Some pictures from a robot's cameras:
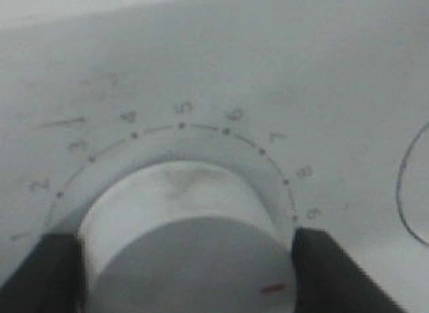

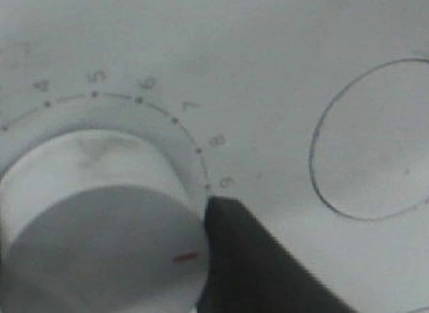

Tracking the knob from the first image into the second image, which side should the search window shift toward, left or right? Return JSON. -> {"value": "left"}
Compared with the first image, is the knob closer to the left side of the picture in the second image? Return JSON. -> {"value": "yes"}
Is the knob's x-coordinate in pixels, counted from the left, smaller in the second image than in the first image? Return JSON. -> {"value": "yes"}
